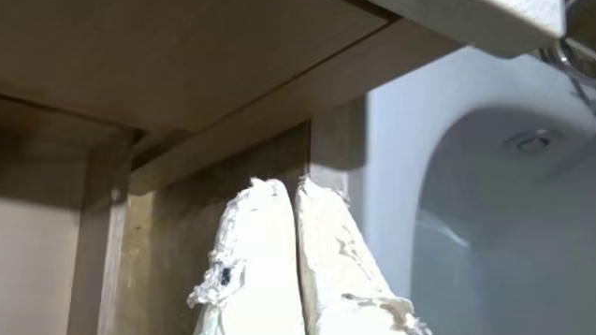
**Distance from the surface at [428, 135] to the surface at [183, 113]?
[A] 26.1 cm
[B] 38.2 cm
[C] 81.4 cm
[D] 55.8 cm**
A

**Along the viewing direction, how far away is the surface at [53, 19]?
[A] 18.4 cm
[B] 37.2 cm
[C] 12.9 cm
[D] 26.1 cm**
B

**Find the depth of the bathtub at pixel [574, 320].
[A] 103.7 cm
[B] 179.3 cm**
A

